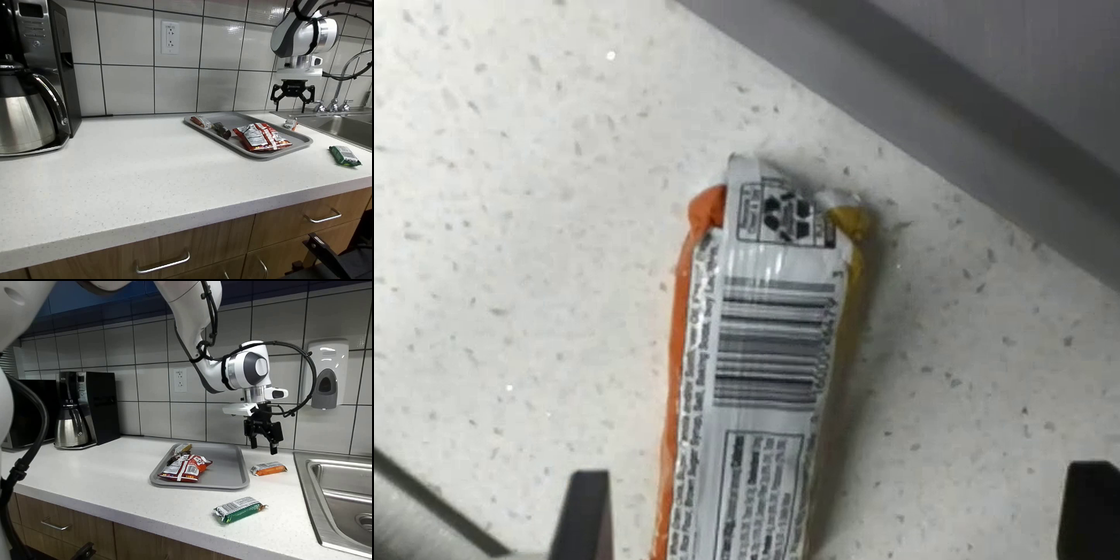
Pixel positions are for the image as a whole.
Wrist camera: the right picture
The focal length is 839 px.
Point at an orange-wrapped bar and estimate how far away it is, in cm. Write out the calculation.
Pixel: (754, 402)
Endpoints: (667, 366), (837, 401)
Span in the image = √((837 − 667)² + (401 − 366)²) = 174 px
Real span ≈ 4.1 cm
Distance from the camera = focal length × real span ÷ span in the image = 839 × 4.1 ÷ 174 = 19.8 cm
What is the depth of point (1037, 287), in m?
0.21
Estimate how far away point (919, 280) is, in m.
0.21
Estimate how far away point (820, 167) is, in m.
0.20
